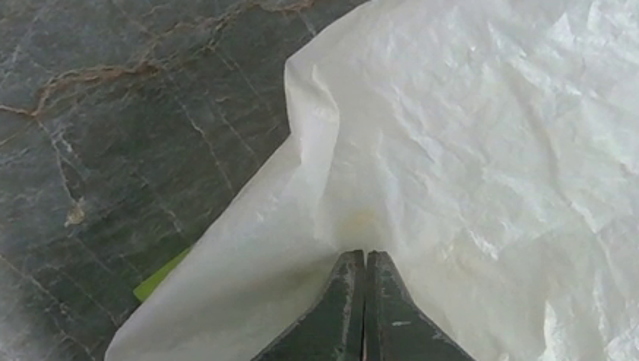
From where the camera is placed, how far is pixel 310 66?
149mm

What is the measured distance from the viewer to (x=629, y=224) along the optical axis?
0.549 feet

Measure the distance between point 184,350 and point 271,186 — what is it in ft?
0.148

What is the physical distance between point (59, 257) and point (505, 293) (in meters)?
0.111

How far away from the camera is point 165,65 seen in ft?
0.545

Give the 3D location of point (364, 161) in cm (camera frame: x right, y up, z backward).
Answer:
(1.1, 0.4, -15.1)

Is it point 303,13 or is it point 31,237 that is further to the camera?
point 303,13

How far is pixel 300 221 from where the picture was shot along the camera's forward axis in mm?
145

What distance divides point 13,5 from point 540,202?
0.452ft

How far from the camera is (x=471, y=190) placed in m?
0.159

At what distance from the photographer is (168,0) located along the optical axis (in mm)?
167

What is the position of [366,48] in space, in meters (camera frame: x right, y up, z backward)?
(0.012, 0.031, -0.151)

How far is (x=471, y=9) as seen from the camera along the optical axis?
0.155 meters

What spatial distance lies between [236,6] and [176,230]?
0.062 m

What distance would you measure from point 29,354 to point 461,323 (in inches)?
4.07

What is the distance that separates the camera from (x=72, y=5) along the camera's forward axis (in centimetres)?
15.8

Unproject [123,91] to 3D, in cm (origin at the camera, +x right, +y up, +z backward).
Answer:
(-4.8, 2.2, -16.2)

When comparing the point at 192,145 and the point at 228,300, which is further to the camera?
the point at 192,145

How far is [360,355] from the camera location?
9.3cm

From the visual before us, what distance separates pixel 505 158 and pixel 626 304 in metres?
0.054
